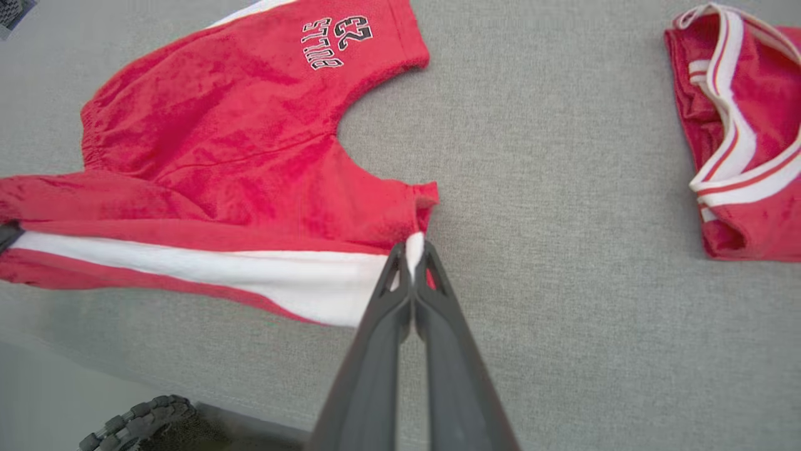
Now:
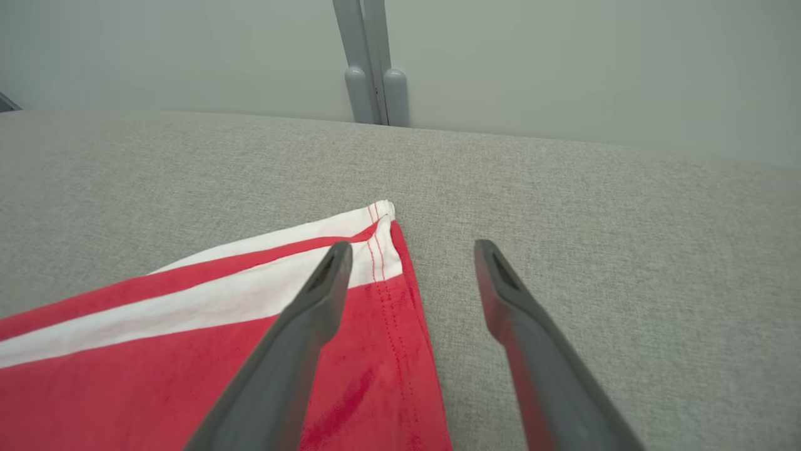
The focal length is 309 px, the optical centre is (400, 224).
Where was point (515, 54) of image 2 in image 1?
out of view
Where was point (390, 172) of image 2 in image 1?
out of view
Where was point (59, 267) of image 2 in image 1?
[166, 31]
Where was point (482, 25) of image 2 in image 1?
out of view
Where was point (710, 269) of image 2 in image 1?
out of view
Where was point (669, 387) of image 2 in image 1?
[562, 22]
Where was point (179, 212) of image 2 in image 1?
out of view
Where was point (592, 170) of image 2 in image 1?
out of view
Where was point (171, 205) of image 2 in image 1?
out of view
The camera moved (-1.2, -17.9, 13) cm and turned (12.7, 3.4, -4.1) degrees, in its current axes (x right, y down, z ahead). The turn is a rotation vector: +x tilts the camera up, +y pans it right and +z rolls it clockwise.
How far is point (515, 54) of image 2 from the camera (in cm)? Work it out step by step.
Same point in image 1: out of view, so can't triangulate
Estimated depth ≈ 45.5 cm
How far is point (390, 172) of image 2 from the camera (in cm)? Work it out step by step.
Same point in image 1: out of view, so can't triangulate
Estimated depth ≈ 24.1 cm
